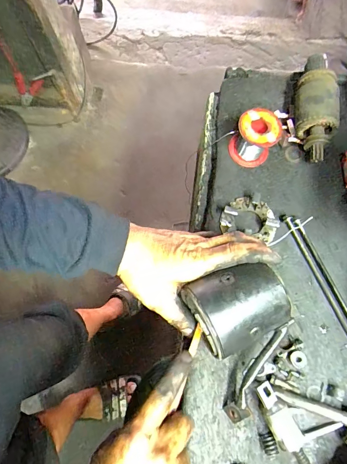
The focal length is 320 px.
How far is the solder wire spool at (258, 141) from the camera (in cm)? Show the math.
Endpoints: (268, 109), (243, 167)
Physical span: about 8.2 cm
Span in pixels = sqrt((268 - 243)^2 + (167 - 109)^2) = 63 px
Distance from the camera = focal length * physical span / span in pixels = 320 * 8.2 / 63 = 41.7 cm
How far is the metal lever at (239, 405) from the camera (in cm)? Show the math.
Endpoints: (293, 320), (230, 420)
Physical span: about 12.1 cm
Span in pixels = sqrt((293 - 230)^2 + (420 - 320)^2) = 118 px
Distance from the camera = focal length * physical span / span in pixels = 320 * 12.1 / 118 = 32.8 cm
